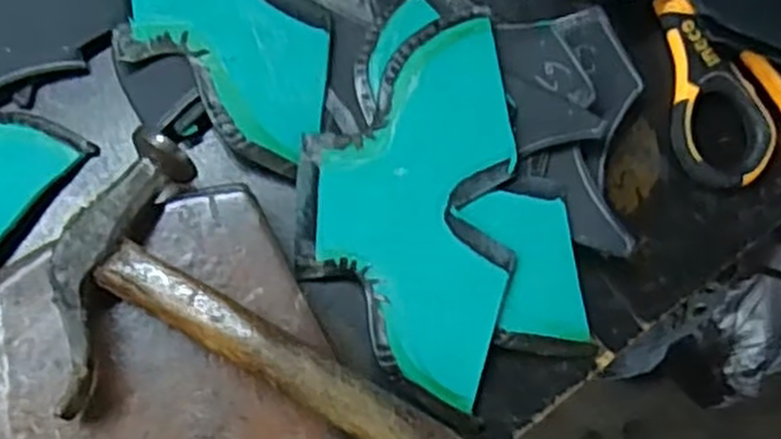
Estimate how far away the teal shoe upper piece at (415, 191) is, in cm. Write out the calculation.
Opposite edges: (486, 18), (462, 414)
Physical size ≈ 17.0 cm
Size in the image = √((486 - 462)² + (414 - 18)²) = 397 px
Focal length ≈ 790 px
Distance = focal length · physical size / size in the image = 790 · 17.0 / 397 = 33.8 cm
